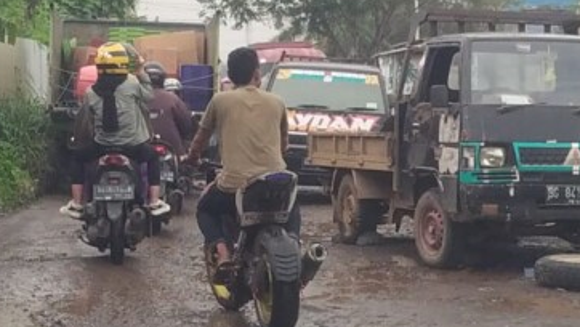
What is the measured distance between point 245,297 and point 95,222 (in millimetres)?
2583

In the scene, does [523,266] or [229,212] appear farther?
[523,266]

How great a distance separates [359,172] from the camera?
468 inches

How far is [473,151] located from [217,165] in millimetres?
2138

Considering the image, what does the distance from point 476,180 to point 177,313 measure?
2.67 metres

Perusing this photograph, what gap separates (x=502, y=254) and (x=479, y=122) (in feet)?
6.12

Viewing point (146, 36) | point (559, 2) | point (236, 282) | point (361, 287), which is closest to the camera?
point (236, 282)

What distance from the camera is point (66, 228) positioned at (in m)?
13.1

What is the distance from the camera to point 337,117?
16.4 m

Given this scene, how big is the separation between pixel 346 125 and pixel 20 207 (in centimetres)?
419

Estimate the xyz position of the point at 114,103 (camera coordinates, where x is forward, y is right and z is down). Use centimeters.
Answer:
(1009, -136, -46)

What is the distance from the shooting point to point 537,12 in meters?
12.1

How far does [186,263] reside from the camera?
34.6ft

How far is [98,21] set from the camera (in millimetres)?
20100

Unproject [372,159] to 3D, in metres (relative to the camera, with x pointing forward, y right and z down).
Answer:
(11.51, 0.75, -0.04)

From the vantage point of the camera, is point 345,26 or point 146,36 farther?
point 345,26

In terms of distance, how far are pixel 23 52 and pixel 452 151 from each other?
35.3 feet

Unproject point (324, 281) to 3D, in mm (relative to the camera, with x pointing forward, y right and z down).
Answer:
(9658, 262, 903)

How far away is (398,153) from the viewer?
11.0 m

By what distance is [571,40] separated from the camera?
10309 millimetres

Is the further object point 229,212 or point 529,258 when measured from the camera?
point 529,258

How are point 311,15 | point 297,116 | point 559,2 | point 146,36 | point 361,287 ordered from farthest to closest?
1. point 559,2
2. point 311,15
3. point 146,36
4. point 297,116
5. point 361,287

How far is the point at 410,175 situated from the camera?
10798 mm
